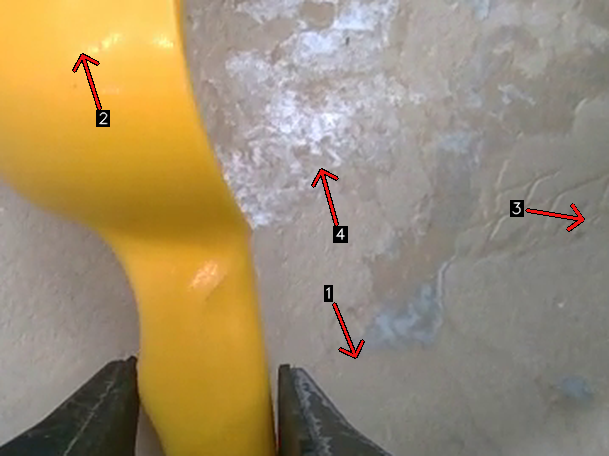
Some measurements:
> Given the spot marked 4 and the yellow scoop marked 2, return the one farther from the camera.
The spot marked 4
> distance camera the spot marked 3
7.3 inches
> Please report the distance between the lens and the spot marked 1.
6.6 inches
